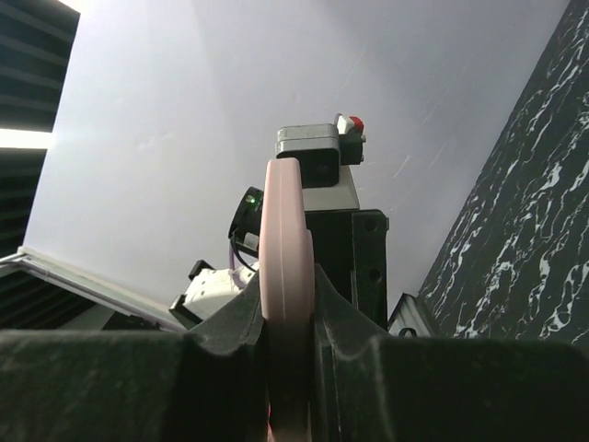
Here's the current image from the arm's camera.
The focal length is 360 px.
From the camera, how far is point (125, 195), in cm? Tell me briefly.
The distance between the lens and point (125, 195) is 87.0cm.
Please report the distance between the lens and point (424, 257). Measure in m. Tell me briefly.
In camera coordinates, point (424, 257) has a depth of 0.824m.
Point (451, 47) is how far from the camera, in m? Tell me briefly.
Point (451, 47) is at a depth of 0.735m.
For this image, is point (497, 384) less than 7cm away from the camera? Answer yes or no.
yes
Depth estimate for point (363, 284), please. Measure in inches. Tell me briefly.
The camera sees point (363, 284) at a depth of 8.8in.
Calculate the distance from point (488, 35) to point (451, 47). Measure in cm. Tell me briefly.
A straight line from point (488, 35) to point (451, 47) would be 7.4cm long.
